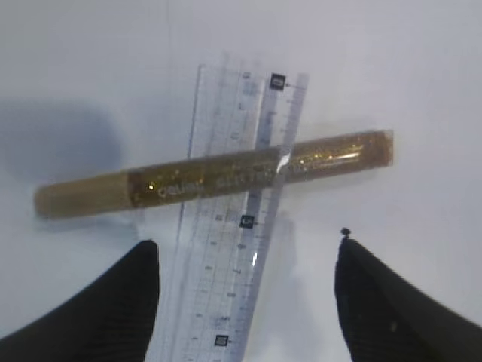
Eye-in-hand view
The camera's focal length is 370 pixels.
Question: Would the hand remain short of the ruler located at (226, 286) following a 8 millimeters forward move along its axis? Answer yes or no.
Answer: Yes.

Question: Gripper needs to go left or right to reach the gold glue located at (218, 180)?
Answer: left

Question: Alignment to the ruler located at (226, 286), two components please: lateral and vertical. [mm] Leave out the unit. Use signs: + is right and up.
Answer: [-8, -25]

Question: Is the gold glue located at (218, 180) beyond where the jaws end up after a 9 millimeters advance along their pointing direction? Answer yes or no.
Answer: Yes.

Question: From the camera's perspective on the wrist, up or down to point at the gold glue located at (218, 180)?
Answer: up

